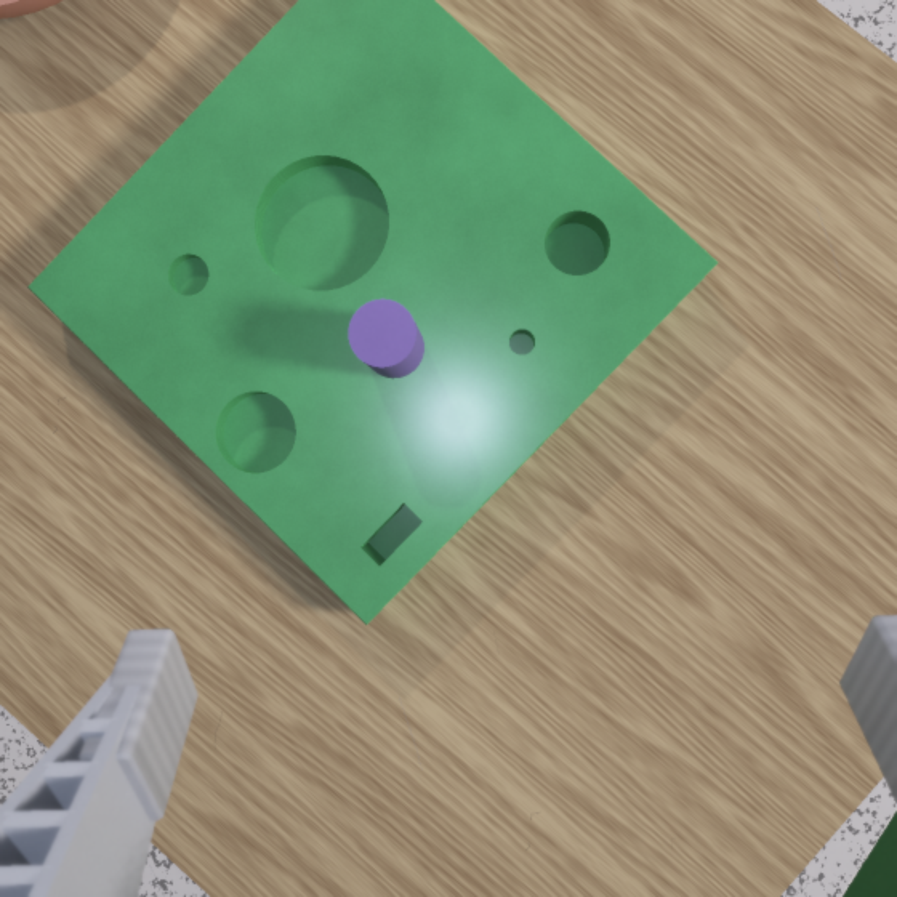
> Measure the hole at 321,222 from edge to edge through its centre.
2.1in.
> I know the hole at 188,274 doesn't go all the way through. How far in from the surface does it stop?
0.2in.
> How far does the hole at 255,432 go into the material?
0.4in.
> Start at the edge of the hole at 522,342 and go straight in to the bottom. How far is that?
0.4in.
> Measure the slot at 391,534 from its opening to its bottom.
0.8in.
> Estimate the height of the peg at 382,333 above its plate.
1.3in.
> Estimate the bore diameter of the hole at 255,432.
1.3in.
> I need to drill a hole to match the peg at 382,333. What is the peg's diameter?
0.9in.
